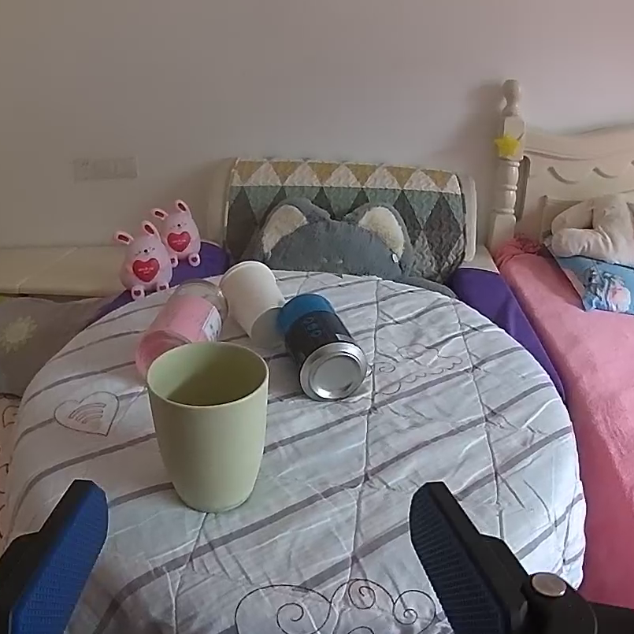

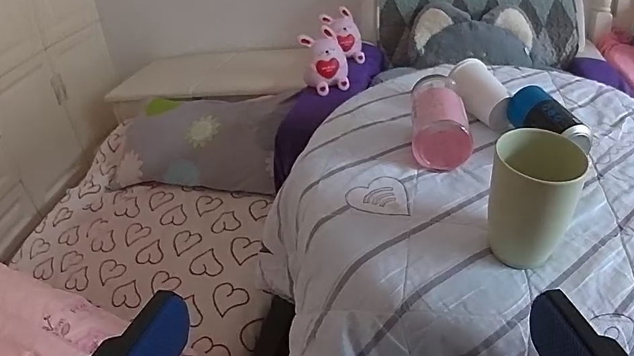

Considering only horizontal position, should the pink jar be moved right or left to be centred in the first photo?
Right
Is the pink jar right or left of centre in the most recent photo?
Right
